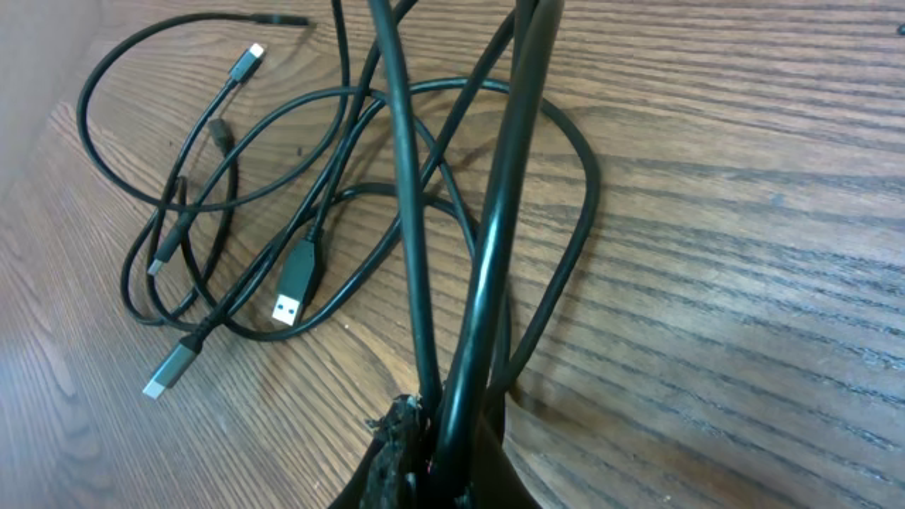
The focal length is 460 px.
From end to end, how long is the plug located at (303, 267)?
About 0.044 metres.
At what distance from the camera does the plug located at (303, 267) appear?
Close to 0.217 metres.
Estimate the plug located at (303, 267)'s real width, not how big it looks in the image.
About 0.019 metres across.
